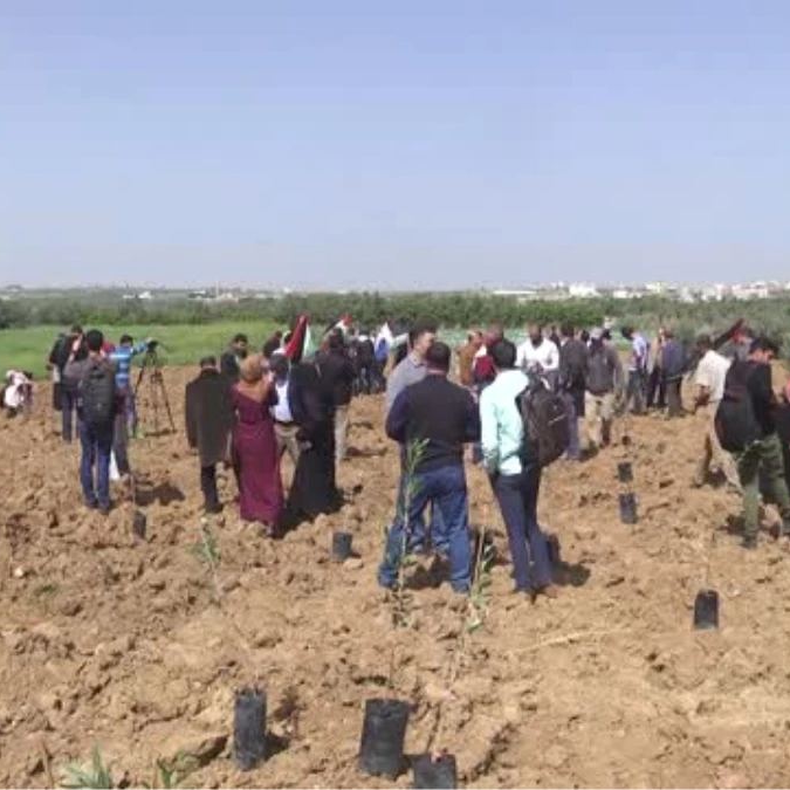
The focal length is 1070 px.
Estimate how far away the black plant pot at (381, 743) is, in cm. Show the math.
Opposite edges: (389, 698), (379, 776)
Real size ≈ 34.5 cm
Size in the image = √((389 - 379)² + (776 - 698)²) = 79 px
Distance = focal length × real size / size in the image = 1070 × 34.5 / 79 = 467.3 cm
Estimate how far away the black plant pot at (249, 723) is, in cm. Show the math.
Opposite edges: (251, 686), (251, 769)
Real size ≈ 36.8 cm
Size in the image = 769 - 686 = 83 px
Distance = focal length × real size / size in the image = 1070 × 36.8 / 83 = 474.4 cm
